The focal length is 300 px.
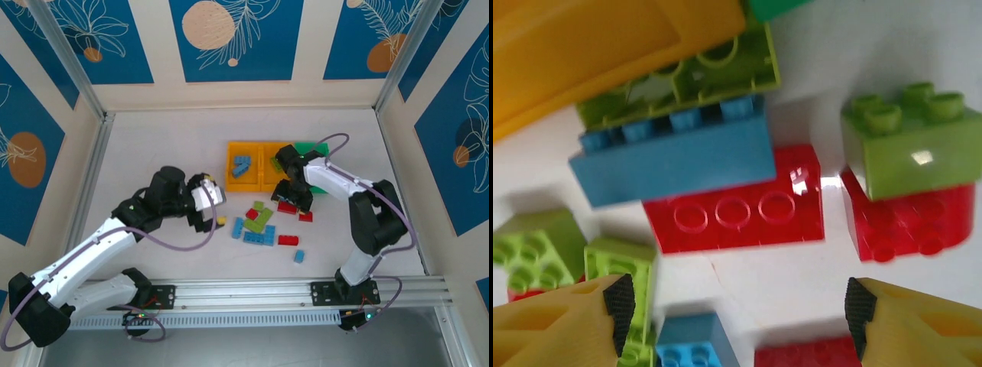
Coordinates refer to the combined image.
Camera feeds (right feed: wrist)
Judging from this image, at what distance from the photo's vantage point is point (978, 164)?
0.273 ft

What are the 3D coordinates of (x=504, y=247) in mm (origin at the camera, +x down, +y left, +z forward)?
(29, 104, 133)

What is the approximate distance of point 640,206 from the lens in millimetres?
139

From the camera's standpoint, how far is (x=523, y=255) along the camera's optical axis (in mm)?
133

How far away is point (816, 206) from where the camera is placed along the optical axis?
10.6 cm

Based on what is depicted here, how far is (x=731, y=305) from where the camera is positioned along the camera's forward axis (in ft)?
0.538

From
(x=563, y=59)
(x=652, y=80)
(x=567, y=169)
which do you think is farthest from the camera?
(x=567, y=169)

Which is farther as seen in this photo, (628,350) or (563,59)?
(628,350)

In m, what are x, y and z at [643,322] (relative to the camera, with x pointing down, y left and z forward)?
(0.074, 0.049, 0.159)

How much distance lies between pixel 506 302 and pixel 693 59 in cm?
19.0

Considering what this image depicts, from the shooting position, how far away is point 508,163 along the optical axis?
0.439 feet

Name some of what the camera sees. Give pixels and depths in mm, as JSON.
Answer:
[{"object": "long red brick", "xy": [737, 200], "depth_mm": 108}, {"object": "blue brick", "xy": [672, 160], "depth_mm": 91}]

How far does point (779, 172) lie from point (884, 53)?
0.053 meters

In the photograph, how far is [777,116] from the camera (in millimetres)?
113

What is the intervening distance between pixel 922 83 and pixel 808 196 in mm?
53

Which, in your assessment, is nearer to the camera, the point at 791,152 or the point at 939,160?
the point at 939,160

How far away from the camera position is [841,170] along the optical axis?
121mm

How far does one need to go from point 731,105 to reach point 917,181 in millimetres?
59
